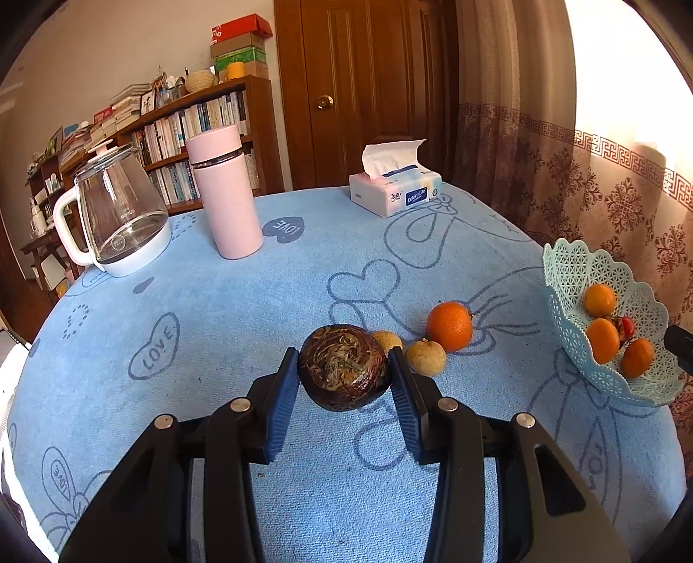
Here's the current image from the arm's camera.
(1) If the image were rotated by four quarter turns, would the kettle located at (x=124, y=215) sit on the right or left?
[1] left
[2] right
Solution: [1]
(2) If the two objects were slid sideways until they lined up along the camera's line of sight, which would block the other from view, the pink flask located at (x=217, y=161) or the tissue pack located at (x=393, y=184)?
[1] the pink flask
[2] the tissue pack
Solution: [1]
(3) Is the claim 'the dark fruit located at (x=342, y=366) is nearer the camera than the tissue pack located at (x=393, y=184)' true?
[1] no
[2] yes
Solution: [2]
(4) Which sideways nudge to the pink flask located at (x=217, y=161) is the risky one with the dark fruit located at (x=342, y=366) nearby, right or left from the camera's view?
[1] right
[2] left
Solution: [1]
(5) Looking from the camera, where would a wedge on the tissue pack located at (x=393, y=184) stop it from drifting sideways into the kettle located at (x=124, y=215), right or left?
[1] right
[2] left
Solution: [2]
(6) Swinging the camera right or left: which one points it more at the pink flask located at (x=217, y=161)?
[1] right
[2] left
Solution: [2]
